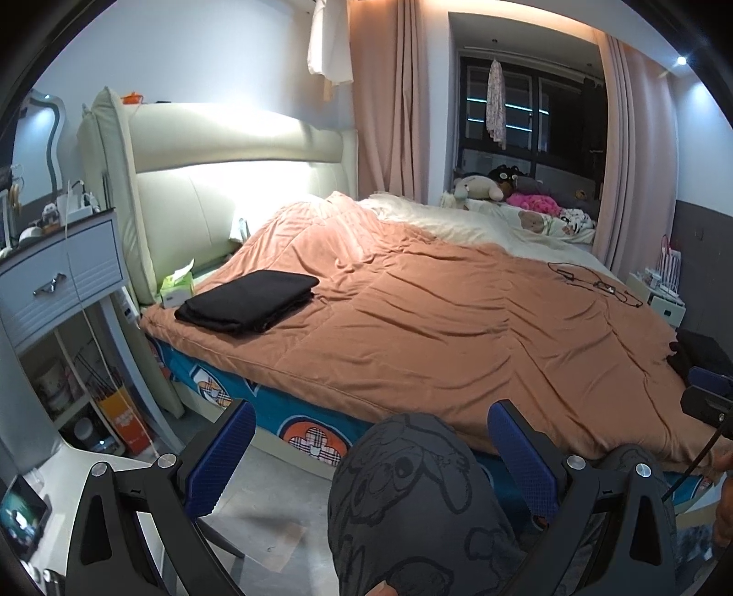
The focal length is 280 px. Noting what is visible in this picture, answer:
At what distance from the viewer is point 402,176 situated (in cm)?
173.3

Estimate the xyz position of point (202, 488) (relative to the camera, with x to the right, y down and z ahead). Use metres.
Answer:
(-0.051, 0.053, 0.063)

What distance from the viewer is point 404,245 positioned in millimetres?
1135

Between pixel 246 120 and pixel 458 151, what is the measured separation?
2.070 metres

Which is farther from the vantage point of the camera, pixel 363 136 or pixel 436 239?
pixel 363 136

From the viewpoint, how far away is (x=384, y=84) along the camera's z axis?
1.410 meters

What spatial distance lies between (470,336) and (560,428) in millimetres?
279

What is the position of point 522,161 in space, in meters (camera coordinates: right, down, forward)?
(1.405, -1.406, 2.015)

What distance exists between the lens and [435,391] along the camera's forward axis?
409 mm

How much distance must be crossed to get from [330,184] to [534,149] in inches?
75.07

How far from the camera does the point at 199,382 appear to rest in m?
0.546

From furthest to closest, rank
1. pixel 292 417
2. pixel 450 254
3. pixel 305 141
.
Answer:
pixel 305 141
pixel 450 254
pixel 292 417

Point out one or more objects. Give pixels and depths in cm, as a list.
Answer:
- headboard (238,184): 92.7 cm
- black pants (248,300): 57.6 cm
- orange quilt (458,321): 61.3 cm

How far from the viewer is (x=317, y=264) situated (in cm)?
85.7

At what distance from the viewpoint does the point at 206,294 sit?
59.6cm

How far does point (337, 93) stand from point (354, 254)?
1.394 m

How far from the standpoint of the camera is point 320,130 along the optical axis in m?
1.382

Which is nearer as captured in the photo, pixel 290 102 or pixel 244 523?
pixel 244 523
